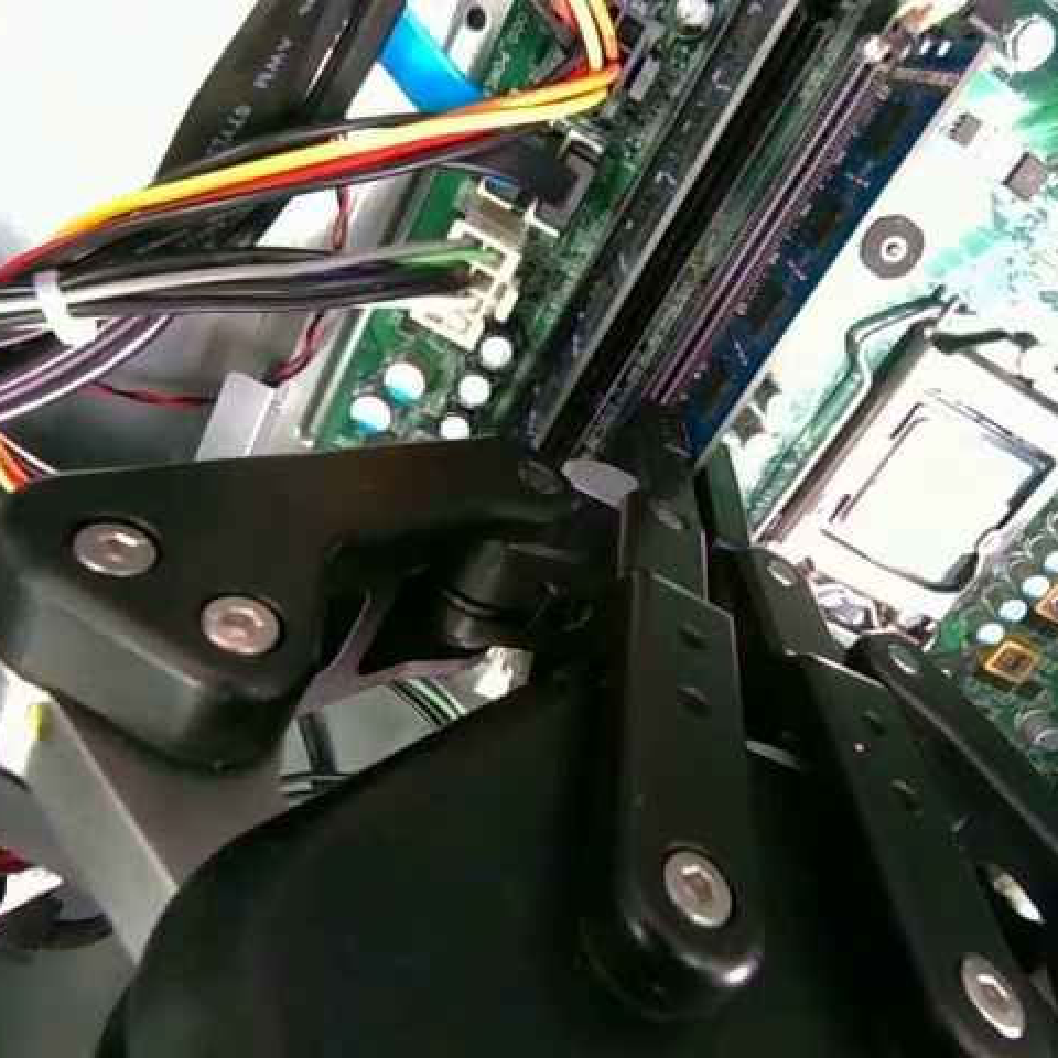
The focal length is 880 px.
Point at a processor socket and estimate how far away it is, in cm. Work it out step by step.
Position in the image: (955, 452)
Edges: (860, 592), (1009, 376)
Size in pixels = sqrt((1009 - 860)^2 + (592 - 376)^2) = 262 px
True size ≈ 5.5 cm
Distance from the camera = focal length * true size / size in pixels = 880 * 5.5 / 262 = 18.5 cm
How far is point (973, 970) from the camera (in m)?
0.07
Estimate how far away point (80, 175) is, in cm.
16.9
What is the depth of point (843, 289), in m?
0.17
